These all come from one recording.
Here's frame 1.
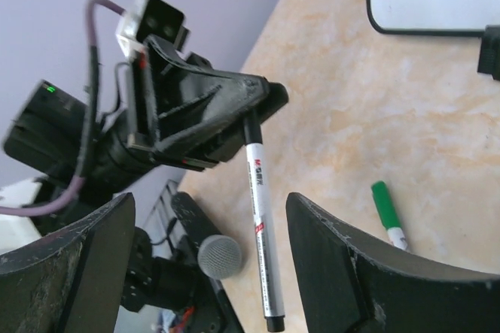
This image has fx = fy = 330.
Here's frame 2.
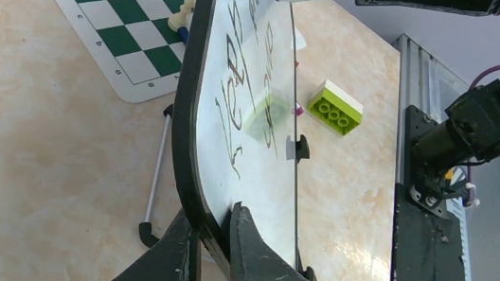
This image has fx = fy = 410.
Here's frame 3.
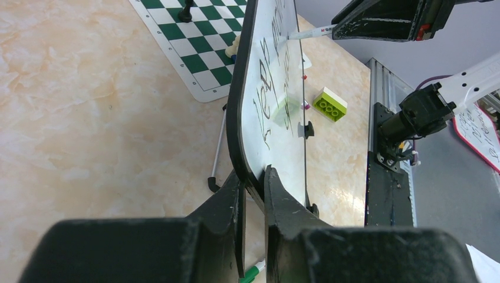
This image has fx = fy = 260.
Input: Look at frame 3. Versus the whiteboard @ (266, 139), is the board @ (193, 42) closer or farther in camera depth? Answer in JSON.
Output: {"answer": "farther"}
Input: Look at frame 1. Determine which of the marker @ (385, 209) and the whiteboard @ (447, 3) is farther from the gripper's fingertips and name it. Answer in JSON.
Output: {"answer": "whiteboard"}
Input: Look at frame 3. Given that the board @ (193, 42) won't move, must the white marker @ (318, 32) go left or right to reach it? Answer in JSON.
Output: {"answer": "left"}
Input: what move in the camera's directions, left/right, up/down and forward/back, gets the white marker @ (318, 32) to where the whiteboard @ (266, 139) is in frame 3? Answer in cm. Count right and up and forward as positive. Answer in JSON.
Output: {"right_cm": -6.9, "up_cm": -12.8, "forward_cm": -14.2}
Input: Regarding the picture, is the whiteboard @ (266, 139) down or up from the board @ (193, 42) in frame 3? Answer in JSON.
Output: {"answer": "down"}
